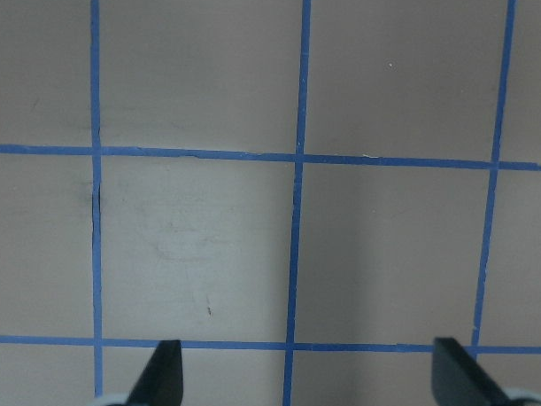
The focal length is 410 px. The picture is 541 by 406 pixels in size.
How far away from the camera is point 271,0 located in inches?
18.37

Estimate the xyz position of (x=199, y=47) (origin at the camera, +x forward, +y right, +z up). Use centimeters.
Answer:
(47.1, -8.2, 17.9)

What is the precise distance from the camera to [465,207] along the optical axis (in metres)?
0.504

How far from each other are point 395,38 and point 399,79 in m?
0.047

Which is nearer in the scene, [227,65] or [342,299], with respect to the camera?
[227,65]

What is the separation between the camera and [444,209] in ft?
1.652

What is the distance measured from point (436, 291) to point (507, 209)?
0.439 feet

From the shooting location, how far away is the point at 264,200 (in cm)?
49.7

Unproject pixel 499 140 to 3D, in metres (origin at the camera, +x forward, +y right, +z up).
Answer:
(0.494, 0.279, 0.076)

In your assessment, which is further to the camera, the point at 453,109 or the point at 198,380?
the point at 198,380

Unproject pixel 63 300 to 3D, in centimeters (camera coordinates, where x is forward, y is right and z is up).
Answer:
(50.7, -25.5, -12.1)

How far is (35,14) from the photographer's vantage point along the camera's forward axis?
0.462m

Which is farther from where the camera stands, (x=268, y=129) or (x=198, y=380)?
(x=198, y=380)

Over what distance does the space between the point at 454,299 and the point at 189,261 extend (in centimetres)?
33.8

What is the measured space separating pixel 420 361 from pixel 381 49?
39.3 centimetres

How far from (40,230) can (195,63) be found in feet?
0.894

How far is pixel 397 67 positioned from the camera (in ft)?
1.574

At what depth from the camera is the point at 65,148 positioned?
48.3 centimetres

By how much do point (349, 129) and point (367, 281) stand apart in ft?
0.621

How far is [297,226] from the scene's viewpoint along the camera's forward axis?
0.502 m

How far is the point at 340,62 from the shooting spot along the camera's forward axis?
0.477 metres
